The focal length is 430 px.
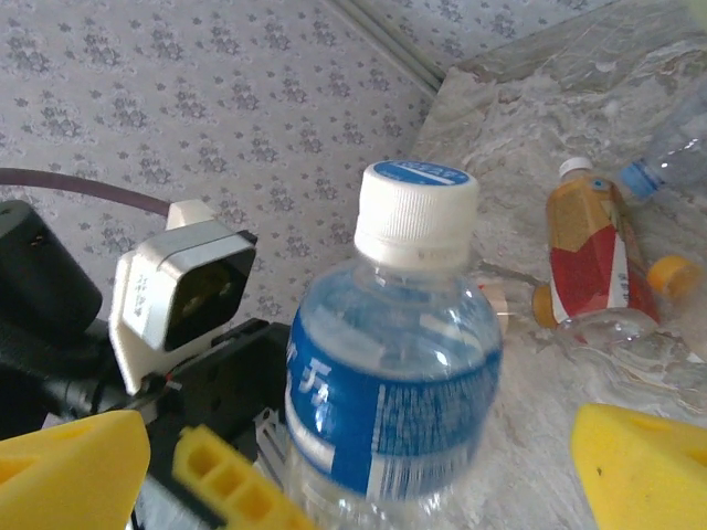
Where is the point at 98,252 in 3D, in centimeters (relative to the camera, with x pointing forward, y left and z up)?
(62.0, 37.1, 1.9)

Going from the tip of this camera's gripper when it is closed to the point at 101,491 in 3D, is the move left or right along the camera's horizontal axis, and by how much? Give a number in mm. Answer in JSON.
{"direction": "left", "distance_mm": 48}

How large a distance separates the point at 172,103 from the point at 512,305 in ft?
1.827

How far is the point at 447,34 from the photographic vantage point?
729mm

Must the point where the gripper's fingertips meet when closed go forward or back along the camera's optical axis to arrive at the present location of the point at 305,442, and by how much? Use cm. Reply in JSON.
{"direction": "forward", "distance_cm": 3.2}

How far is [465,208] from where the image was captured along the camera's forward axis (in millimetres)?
109

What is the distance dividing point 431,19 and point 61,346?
727 mm

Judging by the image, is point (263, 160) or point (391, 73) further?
point (391, 73)

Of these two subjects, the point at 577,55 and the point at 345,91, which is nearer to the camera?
the point at 577,55

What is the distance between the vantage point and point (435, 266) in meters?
0.111

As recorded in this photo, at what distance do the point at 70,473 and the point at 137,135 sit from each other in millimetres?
658

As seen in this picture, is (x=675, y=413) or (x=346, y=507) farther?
(x=675, y=413)

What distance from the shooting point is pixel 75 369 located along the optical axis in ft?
0.672

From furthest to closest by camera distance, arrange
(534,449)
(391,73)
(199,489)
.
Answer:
(391,73) > (534,449) > (199,489)

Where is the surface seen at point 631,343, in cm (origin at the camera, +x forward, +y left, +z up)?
(35.6, -23.0, -6.5)

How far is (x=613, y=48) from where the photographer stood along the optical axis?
0.504 metres

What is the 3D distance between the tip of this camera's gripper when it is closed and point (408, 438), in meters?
0.023

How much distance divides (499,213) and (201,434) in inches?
18.52

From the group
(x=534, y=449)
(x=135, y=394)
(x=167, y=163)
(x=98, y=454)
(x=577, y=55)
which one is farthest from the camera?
(x=167, y=163)

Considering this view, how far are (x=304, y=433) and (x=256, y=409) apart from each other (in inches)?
4.17

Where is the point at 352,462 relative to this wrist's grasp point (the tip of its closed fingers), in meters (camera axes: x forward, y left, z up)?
(0.024, 0.002, -0.018)

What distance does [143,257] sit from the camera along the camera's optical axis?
0.483 feet

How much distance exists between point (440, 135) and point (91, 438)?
0.729 meters

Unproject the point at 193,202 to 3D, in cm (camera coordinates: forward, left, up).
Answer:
(18.2, 6.8, 2.7)

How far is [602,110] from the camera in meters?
0.480

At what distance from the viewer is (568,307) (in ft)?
1.125

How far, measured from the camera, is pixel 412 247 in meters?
0.110
